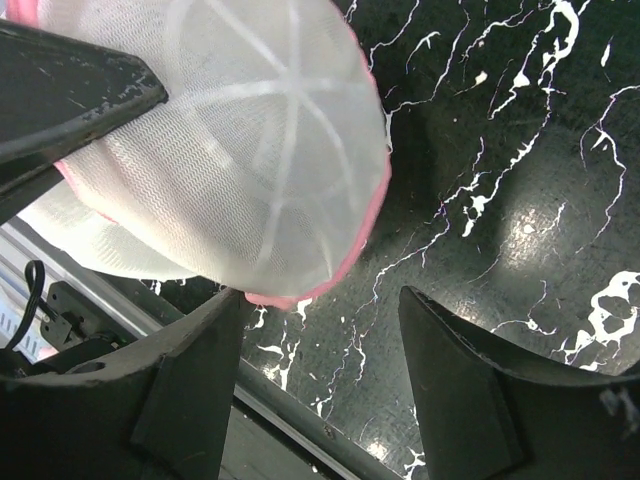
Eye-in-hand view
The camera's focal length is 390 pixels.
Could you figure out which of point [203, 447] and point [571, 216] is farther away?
point [571, 216]
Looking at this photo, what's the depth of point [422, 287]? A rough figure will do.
10 inches
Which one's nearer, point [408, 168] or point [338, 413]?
point [408, 168]
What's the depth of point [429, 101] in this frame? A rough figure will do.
9 inches
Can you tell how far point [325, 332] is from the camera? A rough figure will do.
11 inches
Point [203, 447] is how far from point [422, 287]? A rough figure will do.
7 inches
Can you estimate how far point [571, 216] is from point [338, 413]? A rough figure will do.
8 inches
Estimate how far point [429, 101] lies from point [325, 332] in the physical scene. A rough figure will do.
7 inches
